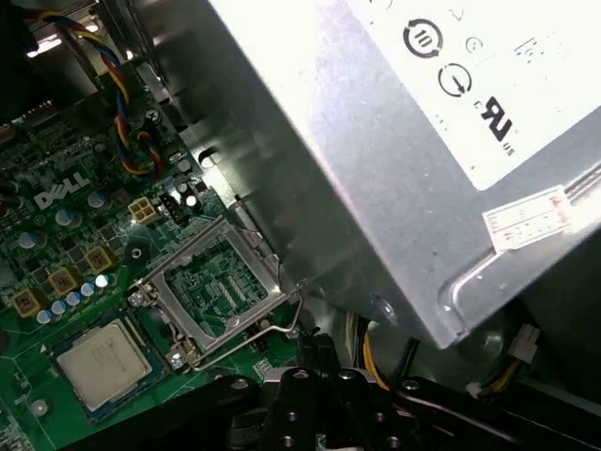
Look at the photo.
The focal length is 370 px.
Operator: Find the depth of the motherboard @ [56, 236]. A rough figure will do. Say it as you would aloud.
Robot: eighteen centimetres
Operator: Please report the distance between the lens and the open socket @ [214, 283]. A rough figure will do. Say it as you would aloud.
Robot: nineteen centimetres
Operator: How far away from the viewer does the surface at [99, 327] sit? A rough figure will do. Say it as you would aloud.
Robot: eighteen centimetres
Operator: Tell me how far into the scene the surface at [148, 113] sits, measured from the camera. A rough figure will do. Say it as you would aloud.
Robot: nineteen centimetres
Operator: Looking at this photo, what's the depth of the surface at [46, 296]? A rough figure will do. Say it as you would aloud.
Robot: eighteen centimetres
Operator: The surface at [230, 389] vs the surface at [52, 285]: is the first one farther from the camera? (yes/no)
Robot: no
